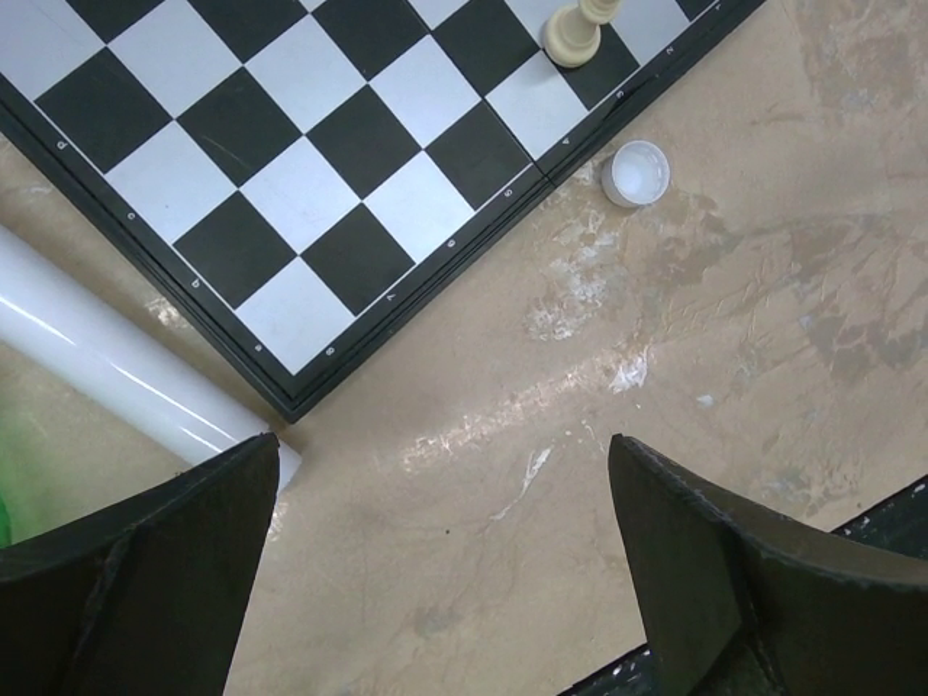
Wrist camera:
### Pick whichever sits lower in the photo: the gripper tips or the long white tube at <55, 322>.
the gripper tips

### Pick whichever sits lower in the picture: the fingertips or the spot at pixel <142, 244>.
the fingertips

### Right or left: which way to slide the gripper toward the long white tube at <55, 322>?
left

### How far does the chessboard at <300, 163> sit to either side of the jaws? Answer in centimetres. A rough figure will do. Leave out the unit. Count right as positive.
-6

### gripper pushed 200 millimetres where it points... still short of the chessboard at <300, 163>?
no

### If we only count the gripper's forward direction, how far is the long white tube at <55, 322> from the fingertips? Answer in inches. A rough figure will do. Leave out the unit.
3

